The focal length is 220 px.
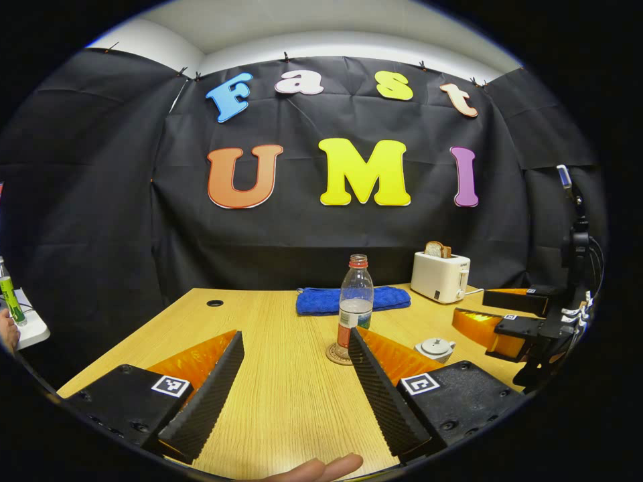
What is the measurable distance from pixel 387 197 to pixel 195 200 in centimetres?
71.4

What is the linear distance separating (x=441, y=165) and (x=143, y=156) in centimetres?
122.3

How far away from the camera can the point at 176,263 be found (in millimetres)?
679

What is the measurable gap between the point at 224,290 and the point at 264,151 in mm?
609

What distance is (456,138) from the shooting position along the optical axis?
2.472 ft

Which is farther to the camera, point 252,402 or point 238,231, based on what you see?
point 238,231

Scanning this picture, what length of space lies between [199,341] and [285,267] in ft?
1.432

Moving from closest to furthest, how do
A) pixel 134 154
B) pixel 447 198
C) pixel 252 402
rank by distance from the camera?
pixel 252 402 → pixel 134 154 → pixel 447 198

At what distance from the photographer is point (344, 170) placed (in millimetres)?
749

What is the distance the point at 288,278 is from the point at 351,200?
1.286ft

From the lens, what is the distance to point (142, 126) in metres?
0.510

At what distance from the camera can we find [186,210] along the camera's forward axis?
2.201 feet

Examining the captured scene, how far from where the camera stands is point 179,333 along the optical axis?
357 millimetres

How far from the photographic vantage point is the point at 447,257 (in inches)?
24.21

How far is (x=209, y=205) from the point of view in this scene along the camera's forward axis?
692 mm

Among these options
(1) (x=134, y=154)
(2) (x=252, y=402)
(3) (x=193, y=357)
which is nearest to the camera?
(3) (x=193, y=357)

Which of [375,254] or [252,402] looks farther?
[375,254]

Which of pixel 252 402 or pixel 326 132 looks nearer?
pixel 252 402

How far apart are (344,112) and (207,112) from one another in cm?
59.5

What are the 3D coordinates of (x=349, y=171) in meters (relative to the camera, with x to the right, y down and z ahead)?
(0.107, -0.290, 0.750)

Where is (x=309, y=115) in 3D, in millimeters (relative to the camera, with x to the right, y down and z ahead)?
(-32, -578, 729)

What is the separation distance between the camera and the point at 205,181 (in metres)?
0.690

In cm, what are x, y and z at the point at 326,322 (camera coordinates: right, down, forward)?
(1.6, 22.4, 48.7)
